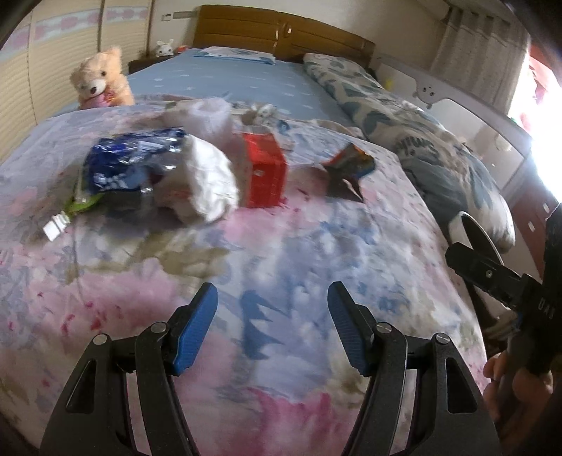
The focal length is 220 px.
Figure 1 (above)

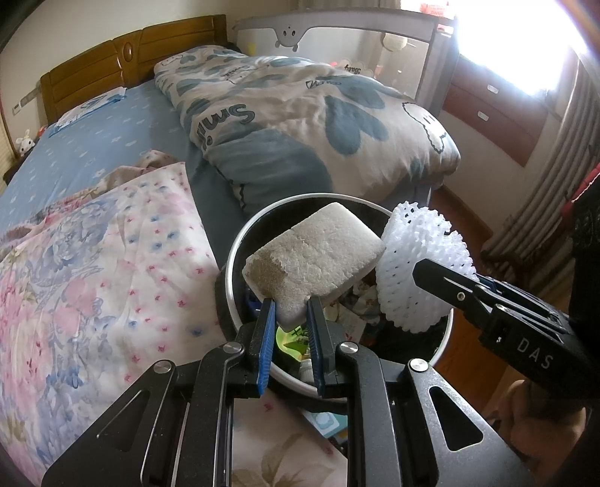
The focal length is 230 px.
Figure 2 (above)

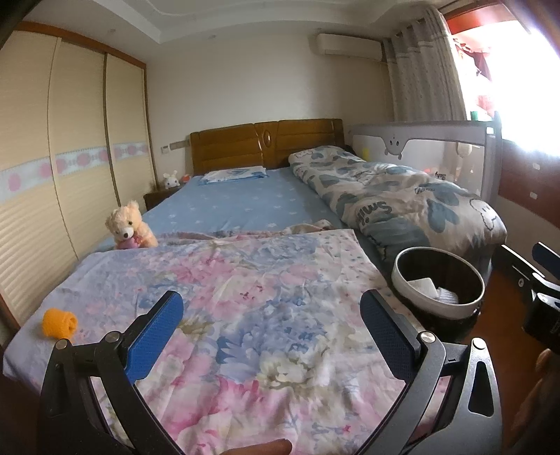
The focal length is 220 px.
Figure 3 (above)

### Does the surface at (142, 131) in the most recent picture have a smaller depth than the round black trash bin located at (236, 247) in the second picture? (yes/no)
no

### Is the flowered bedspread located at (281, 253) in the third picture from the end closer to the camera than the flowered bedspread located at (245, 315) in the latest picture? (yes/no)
yes

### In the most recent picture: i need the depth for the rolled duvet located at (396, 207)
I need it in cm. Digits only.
56.6

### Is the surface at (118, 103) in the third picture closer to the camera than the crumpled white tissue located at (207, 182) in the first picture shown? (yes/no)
no

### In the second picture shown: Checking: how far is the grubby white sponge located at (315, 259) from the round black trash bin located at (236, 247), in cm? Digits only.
7.8

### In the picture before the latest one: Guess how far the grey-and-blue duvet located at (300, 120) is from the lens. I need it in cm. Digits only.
33.3

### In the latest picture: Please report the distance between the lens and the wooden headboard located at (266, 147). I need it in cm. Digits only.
231.7

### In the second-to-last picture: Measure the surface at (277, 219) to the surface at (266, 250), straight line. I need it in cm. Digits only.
9.7

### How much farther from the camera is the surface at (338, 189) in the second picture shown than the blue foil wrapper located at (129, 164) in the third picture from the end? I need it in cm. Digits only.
18.3

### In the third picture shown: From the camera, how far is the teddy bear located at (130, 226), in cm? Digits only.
60.0

